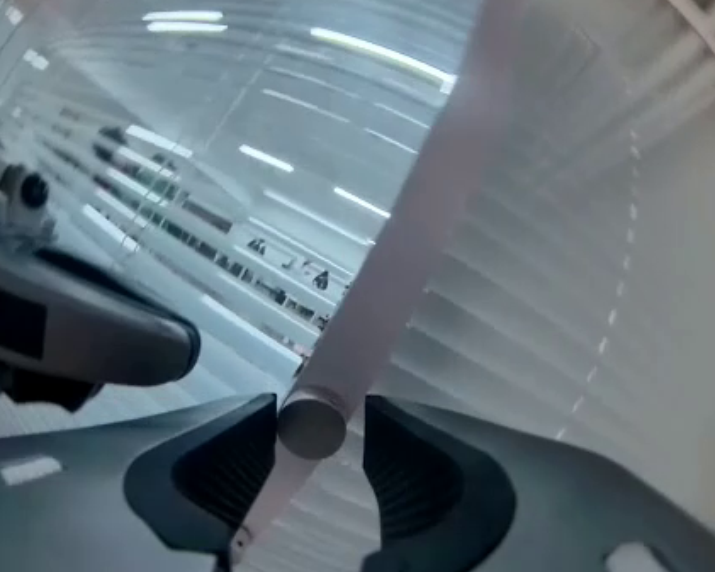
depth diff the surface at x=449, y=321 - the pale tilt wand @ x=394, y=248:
2.1 centimetres
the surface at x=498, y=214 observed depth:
14.4 centimetres
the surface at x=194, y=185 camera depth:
14.6 centimetres
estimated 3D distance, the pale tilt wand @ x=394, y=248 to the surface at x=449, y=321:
5.4 centimetres
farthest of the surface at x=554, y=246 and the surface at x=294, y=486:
the surface at x=554, y=246
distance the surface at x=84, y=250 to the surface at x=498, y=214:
30.2 centimetres
